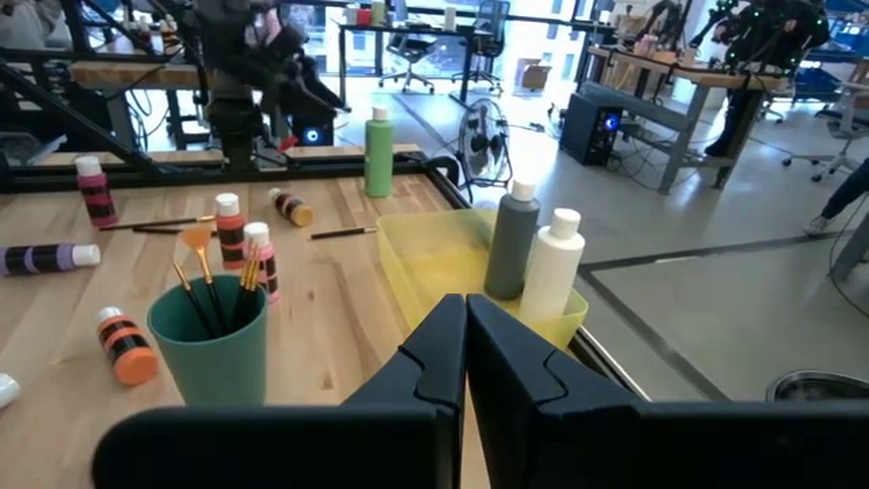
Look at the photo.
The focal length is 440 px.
Prompt: Would you mind estimating how wide the white bottle at pixel (560, 243) is, in cm?
Response: Around 4.9 cm

Prompt: how far apart the grey bottle at pixel (520, 205) and the white cap at pixel (86, 251)
I need it in cm.
Response: Around 54.2 cm

Prompt: Camera-to-paintbrush at pixel (185, 284) range, in cm?
Response: Around 36.3 cm

Prompt: how far the paintbrush at pixel (185, 284) from the white bottle at pixel (560, 243)
I need it in cm.
Response: Around 34.8 cm

